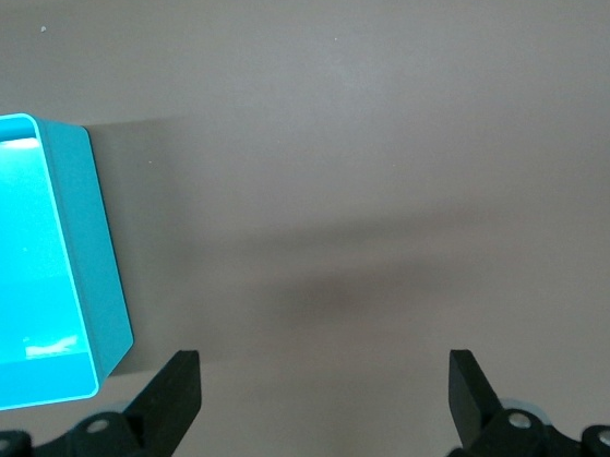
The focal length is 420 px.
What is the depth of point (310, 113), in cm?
53.4
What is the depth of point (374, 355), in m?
0.584
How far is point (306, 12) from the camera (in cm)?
51.5
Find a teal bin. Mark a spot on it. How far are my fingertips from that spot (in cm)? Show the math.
Where the fingertips would meet: at (326, 359), depth ≈ 16.4 cm
Teal bin: at (67, 334), depth ≈ 57.2 cm
Ahead = object depth − fingertip depth = 57.2 − 16.4 = 40.8 cm
Right of the fingertips ≈ -37.9 cm
Down from the fingertips ≈ 12.1 cm
Total distance = √(ahead² + right² + down²) = √(40.8² + (-37.9)² + 12.1²) = 57.0 cm
